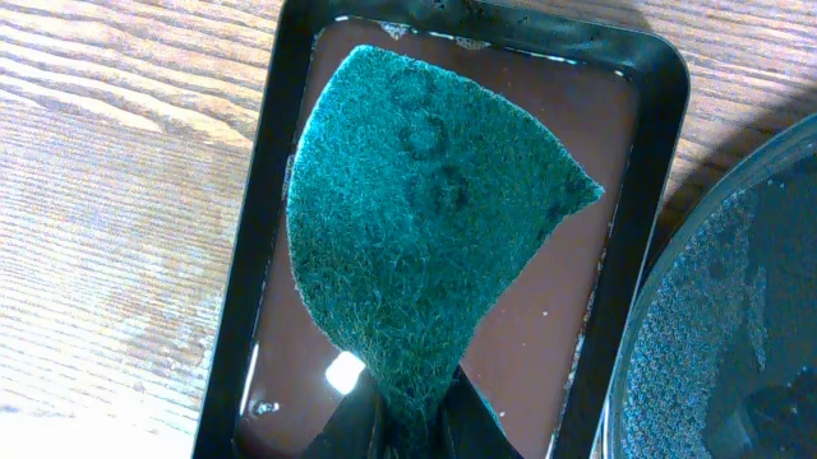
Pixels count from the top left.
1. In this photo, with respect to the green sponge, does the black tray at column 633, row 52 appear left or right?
Right
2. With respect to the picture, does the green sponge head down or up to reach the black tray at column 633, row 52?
Up
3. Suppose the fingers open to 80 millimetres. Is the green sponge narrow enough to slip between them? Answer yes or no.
Yes
